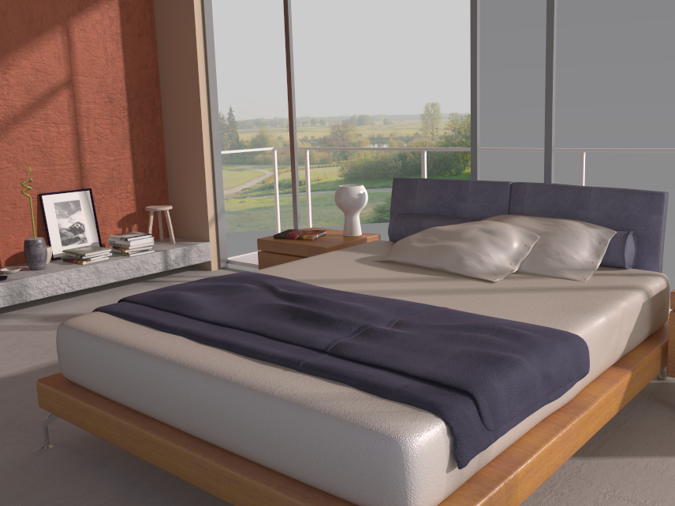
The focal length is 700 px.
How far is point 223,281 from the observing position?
3389mm

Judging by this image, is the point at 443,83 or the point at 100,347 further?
the point at 443,83

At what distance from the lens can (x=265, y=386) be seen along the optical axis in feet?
7.01

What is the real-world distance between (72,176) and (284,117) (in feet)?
57.2

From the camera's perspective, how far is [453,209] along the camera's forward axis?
13.9 feet

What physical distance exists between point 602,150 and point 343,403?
3.51 metres

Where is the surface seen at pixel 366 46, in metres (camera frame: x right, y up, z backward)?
(0.95, 6.82, -22.96)

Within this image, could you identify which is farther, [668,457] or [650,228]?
[650,228]

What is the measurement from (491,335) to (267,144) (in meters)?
21.2

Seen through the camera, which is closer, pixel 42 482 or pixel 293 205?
pixel 42 482

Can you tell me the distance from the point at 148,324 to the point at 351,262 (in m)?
1.36

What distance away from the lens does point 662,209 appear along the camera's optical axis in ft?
11.3

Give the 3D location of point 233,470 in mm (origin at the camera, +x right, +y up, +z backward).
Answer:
(-318, -667, -2169)

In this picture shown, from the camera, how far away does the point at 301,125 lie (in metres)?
23.1

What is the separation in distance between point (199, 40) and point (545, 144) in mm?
3295

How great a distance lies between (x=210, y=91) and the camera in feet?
20.3

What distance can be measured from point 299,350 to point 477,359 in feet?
1.97

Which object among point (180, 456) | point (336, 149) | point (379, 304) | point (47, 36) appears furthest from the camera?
point (336, 149)

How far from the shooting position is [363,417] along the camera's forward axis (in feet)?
6.24

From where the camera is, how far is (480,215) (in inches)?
162

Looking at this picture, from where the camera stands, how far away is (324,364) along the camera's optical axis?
222 centimetres

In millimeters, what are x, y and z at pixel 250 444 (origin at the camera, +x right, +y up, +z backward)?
(-265, -582, -2149)

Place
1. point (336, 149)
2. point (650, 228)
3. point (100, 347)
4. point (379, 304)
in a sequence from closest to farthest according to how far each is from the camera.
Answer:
point (100, 347) < point (379, 304) < point (650, 228) < point (336, 149)
